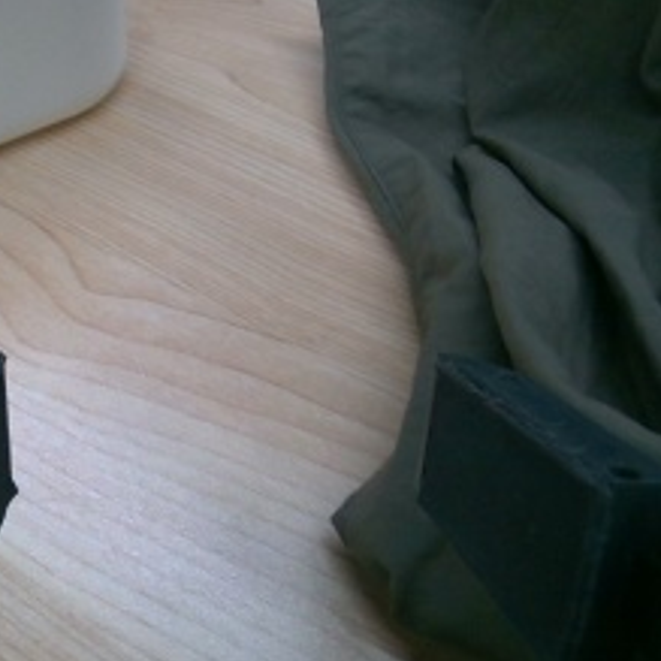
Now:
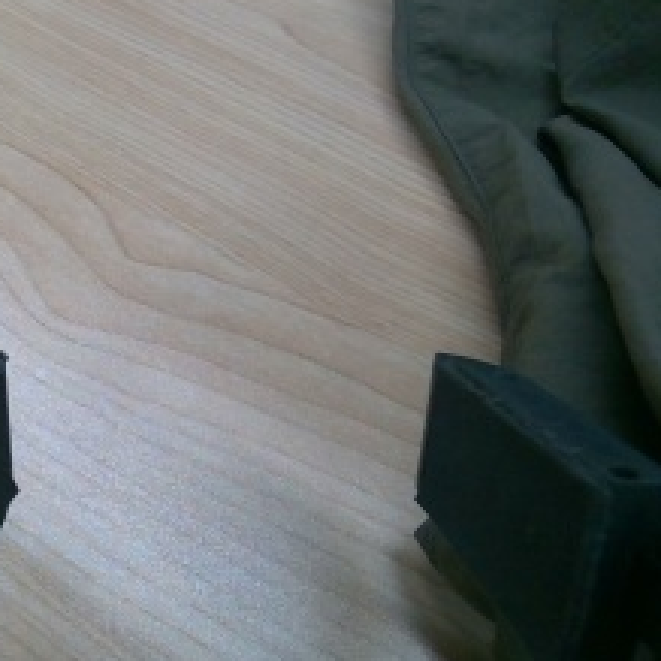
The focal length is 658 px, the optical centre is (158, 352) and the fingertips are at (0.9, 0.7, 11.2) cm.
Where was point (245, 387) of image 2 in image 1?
[188, 400]
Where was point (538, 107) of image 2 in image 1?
[452, 138]
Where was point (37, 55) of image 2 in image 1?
[8, 113]
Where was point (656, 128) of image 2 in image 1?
[541, 154]
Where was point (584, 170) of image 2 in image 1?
[479, 194]
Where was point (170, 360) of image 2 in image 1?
[122, 379]
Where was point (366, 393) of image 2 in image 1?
[296, 400]
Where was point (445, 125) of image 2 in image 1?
[368, 158]
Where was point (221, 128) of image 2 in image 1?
[171, 169]
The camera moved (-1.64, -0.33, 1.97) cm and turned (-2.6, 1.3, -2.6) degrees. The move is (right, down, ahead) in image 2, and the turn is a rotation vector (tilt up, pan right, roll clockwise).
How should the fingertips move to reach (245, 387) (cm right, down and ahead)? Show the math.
Match in image 1: (188, 400)
Lens distortion: small
Without the rotation = (188, 400) rotated by (2.6, -1.3, 2.6) degrees = (171, 371)
Shift in x = 171 − 245 = -74 px
Pixels from centre = 171 − 158 = 13 px
Depth = (focal length × move right − pixels from centre × move ahead) / shift = (658 × (-1.64) − 13 × 1.97) / (-74) = (-1079.12 − 25.61) / (-74) = -1104.73 / (-74) = 14.9 cm
Right of the camera = (x − centre x) × depth / focal length = (245 − 158) × 14.9 / 658 = 2.0 cm
Down from the camera = (y − centre y) × depth / focal length = (387 − 352) × 14.9 / 658 = 0.8 cm
Offset = (right, down, depth) − fingertips = (2.0, 0.8, 14.9) − (0.9, 0.7, 11.2) = (1.1, 0.1, 3.7) cm
Between the fingers? no
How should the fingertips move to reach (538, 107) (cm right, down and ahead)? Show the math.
Match in image 1: (452, 138)
Lens distortion: small
Without the rotation = (452, 138) rotated by (2.6, -1.3, 2.6) degrees = (449, 120)
Shift in x = 449 − 538 = -89 px
Pixels from centre = 449 − 158 = 291 px
Depth = (focal length × move right − pixels from centre × move ahead) / shift = (658 × (-1.64) − 291 × 1.97) / (-89) = (-1079.12 − 573.27) / (-89) = -1652.39 / (-89) = 18.6 cm
Right of the camera ≈ 10.9 cm
Down from the camera ≈ -7.0 cm
Offset = (right, down, depth) − fingertips = (10.9, -7.0, 18.6) − (0.9, 0.7, 11.2) = (10.0, -7.7, 7.4) cm
Between the fingers? no
